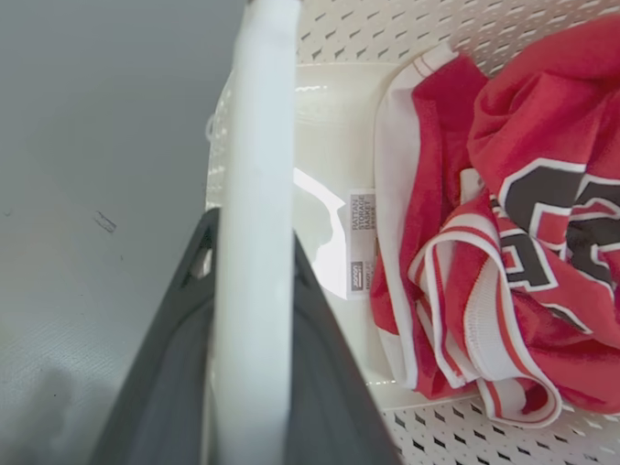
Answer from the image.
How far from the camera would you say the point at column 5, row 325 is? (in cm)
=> about 23.4cm
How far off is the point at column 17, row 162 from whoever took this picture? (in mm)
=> about 232mm
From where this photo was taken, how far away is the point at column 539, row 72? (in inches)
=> about 7.0in
